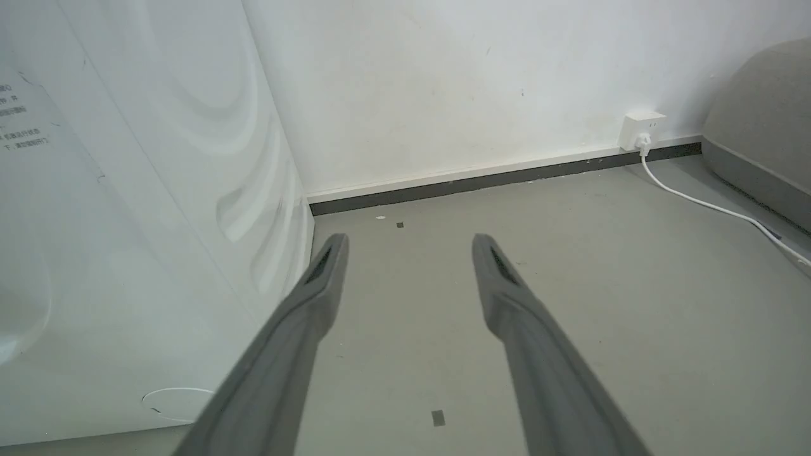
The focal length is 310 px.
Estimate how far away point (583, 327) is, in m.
0.535
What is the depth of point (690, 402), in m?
0.425
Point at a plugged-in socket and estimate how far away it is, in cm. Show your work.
Position in the image: (643, 122)
Edges: (622, 125), (658, 136)
Size in pixels = sqrt((658 - 622)^2 + (136 - 125)^2) = 38 px
True size ≈ 9.7 cm
Depth = focal length * true size / size in pixels = 310 * 9.7 / 38 = 79.1 cm
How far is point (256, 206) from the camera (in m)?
0.469
